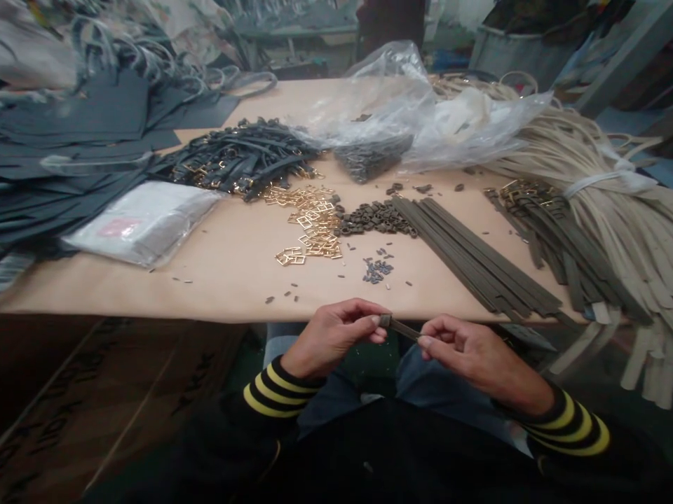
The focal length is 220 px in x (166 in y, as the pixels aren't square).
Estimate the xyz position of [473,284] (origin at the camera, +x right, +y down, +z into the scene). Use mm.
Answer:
(194, 62, 294)

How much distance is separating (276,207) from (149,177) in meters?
0.282

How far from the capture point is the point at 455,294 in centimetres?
29.2

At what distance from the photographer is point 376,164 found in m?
0.461

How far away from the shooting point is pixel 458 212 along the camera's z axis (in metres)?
0.390

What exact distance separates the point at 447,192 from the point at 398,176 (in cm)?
11.4

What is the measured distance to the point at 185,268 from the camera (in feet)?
1.262

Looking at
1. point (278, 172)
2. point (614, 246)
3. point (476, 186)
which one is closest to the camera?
point (614, 246)

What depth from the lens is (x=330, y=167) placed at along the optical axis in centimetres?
52.8

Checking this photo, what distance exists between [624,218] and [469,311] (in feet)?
0.913

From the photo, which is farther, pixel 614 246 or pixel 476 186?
pixel 476 186

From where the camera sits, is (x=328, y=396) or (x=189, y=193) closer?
(x=328, y=396)

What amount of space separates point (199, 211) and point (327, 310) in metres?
0.377

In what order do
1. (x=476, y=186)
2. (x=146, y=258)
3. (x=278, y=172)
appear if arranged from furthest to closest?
1. (x=278, y=172)
2. (x=476, y=186)
3. (x=146, y=258)

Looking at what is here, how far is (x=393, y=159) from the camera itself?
1.567ft

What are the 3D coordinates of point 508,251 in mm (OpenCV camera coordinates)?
(271, -1, 323)

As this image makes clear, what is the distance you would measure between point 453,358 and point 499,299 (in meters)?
0.152

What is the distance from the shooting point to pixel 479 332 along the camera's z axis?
191 mm

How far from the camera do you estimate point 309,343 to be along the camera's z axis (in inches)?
8.22

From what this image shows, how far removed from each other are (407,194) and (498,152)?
17.6 cm

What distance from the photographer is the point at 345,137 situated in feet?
1.394

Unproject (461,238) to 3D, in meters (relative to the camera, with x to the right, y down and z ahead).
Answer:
(0.208, -0.030, 0.350)
